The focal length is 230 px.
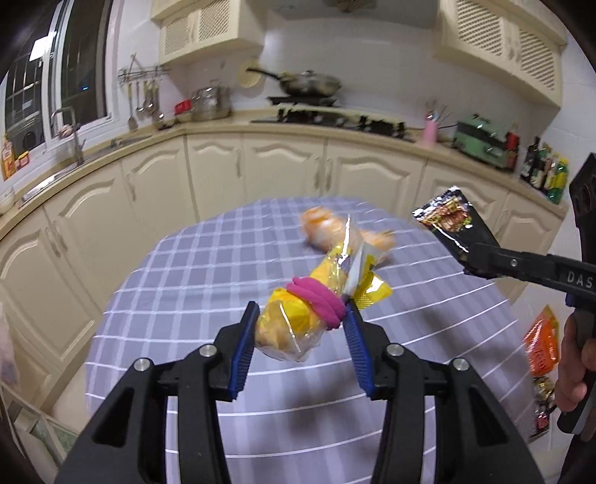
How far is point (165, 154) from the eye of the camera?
986 millimetres

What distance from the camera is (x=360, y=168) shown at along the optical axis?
0.861 meters

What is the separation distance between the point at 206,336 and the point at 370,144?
847mm

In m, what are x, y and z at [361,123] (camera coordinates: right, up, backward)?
(0.311, 0.636, -1.008)

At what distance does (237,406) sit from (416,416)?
16.2 cm

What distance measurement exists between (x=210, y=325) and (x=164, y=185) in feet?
3.697

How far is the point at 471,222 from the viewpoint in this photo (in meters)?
0.154

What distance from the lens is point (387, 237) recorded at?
0.291 metres

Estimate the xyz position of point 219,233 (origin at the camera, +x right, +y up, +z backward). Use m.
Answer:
(-0.129, 0.025, -0.354)

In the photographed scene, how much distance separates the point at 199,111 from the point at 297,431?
1684mm

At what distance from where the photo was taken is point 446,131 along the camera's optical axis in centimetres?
102.2

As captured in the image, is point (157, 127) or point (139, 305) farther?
point (157, 127)

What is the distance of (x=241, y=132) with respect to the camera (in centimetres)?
95.6

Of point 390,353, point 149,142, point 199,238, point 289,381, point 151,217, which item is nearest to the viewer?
point 390,353

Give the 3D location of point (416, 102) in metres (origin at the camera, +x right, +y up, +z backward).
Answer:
(0.687, 0.857, -1.015)

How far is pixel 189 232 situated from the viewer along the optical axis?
0.352m

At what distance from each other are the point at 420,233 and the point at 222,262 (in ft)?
1.091

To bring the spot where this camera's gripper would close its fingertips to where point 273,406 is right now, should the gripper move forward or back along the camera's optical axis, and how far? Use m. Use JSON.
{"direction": "forward", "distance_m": 0.027}

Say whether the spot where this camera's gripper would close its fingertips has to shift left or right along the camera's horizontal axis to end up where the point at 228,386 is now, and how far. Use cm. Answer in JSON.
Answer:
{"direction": "left", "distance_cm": 2.2}

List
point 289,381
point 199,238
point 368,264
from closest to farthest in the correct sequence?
point 368,264
point 289,381
point 199,238

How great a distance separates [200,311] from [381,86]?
1438 mm

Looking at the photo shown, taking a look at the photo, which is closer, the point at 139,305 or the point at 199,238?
the point at 139,305

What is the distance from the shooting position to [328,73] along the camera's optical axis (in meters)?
1.100

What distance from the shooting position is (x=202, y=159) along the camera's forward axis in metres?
1.112

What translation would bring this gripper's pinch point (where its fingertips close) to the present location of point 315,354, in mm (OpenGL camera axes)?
(15, -65, -69)

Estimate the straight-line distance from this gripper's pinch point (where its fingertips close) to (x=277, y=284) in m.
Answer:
0.144
